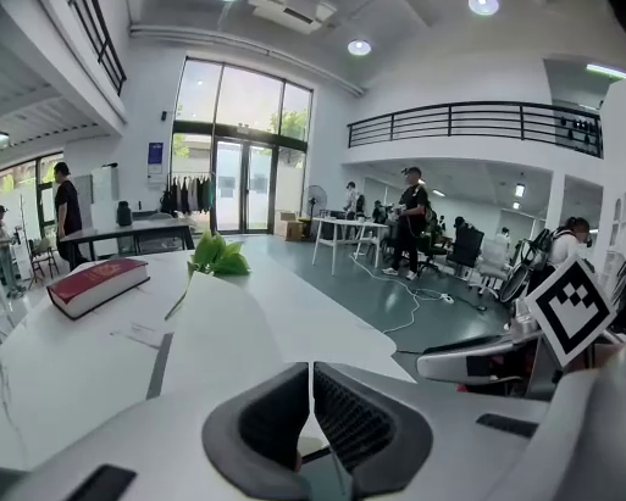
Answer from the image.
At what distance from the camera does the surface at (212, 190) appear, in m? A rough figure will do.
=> 3.9 metres
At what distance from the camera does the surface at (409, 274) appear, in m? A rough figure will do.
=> 2.9 metres
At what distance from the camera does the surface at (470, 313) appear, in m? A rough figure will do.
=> 1.9 metres
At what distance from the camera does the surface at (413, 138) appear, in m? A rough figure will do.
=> 3.8 metres
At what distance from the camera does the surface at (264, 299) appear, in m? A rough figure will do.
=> 0.4 metres
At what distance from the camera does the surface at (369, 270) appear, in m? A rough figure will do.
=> 3.1 metres
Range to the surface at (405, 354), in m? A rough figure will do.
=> 1.2 metres
